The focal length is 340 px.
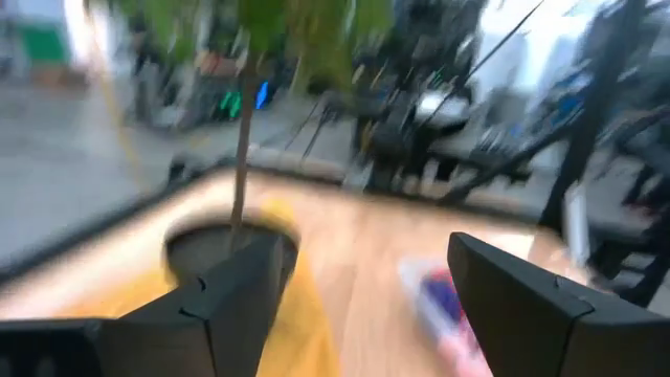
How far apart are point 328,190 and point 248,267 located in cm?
66.9

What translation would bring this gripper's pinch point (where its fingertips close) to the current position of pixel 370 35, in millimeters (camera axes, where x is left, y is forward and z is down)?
(-14, 141, -135)

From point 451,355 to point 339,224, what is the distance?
1.062 feet

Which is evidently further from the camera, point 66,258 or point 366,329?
point 66,258

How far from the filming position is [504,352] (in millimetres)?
78

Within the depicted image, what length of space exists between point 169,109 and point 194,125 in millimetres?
295

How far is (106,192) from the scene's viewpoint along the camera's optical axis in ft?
6.877

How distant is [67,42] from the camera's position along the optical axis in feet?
13.297

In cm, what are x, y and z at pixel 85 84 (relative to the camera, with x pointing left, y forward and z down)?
(322.7, 428.3, -137.2)

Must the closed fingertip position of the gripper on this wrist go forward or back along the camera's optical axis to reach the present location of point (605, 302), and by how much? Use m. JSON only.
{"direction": "back", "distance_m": 0.048}

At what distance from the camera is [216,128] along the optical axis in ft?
13.075

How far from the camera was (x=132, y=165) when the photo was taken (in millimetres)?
2565

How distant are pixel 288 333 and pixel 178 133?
3.702 metres

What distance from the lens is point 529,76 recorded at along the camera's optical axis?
3.025 m

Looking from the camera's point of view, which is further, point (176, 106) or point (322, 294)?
point (176, 106)

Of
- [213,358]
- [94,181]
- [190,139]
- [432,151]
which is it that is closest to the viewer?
[213,358]

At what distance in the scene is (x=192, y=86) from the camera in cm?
360.9

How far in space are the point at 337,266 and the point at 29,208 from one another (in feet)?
6.943

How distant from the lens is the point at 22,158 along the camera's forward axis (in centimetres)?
239.9

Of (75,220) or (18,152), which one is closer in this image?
(75,220)

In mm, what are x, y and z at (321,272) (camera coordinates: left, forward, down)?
(21, 450, 107)

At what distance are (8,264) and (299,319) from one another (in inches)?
12.46

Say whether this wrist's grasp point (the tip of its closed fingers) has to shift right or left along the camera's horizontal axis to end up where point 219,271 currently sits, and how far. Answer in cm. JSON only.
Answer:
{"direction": "left", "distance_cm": 3.7}

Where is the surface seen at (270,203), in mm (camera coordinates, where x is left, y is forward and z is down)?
(125, 631, 22)

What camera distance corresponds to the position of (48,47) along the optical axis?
398.7 cm

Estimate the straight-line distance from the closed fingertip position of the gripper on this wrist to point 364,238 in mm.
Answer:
453

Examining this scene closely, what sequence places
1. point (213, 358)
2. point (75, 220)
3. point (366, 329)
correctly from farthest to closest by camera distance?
1. point (75, 220)
2. point (366, 329)
3. point (213, 358)
